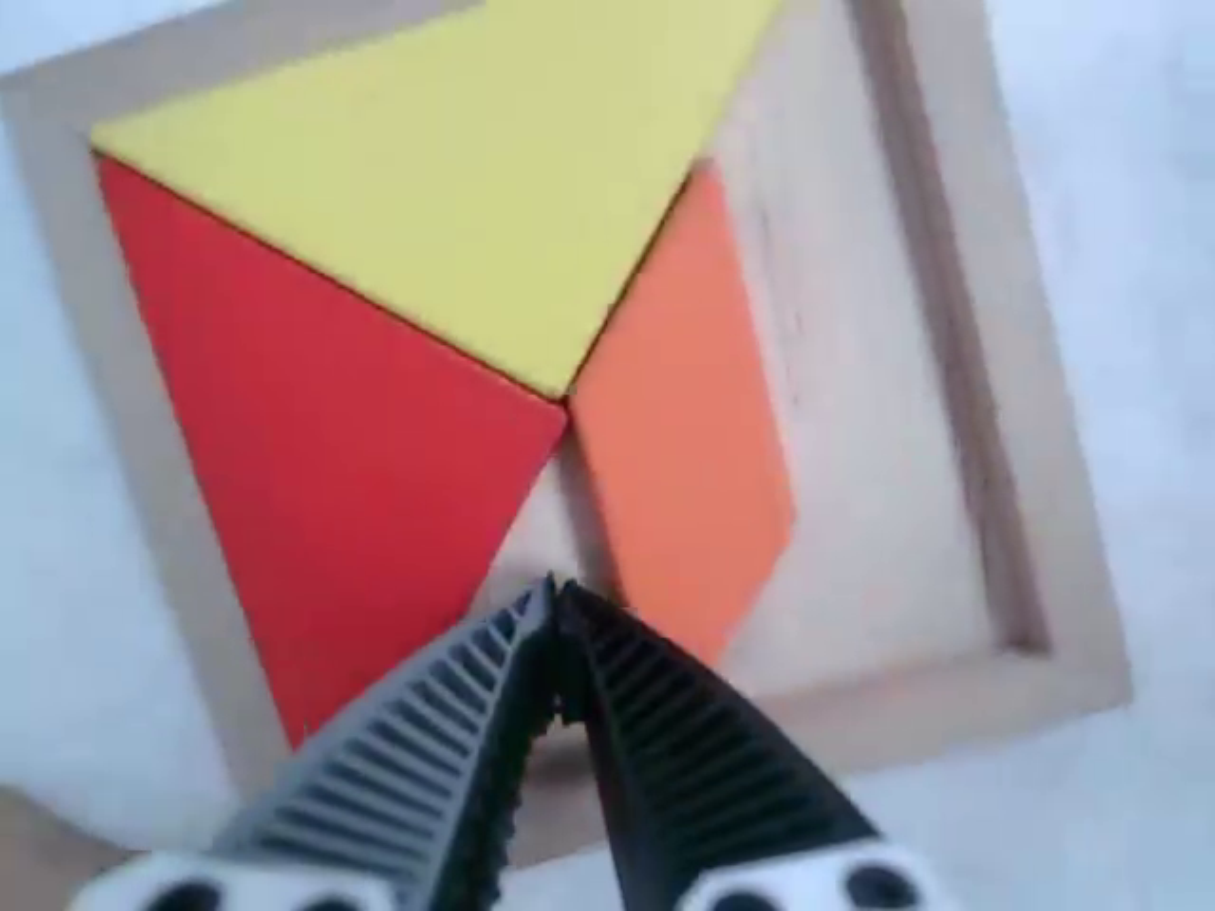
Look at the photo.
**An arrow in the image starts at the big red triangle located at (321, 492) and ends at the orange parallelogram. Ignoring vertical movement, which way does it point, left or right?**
right

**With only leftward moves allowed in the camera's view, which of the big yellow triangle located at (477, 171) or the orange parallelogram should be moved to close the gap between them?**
the orange parallelogram

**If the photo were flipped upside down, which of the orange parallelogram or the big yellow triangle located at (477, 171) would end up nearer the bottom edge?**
the big yellow triangle

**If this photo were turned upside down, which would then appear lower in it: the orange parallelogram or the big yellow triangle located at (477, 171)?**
the big yellow triangle

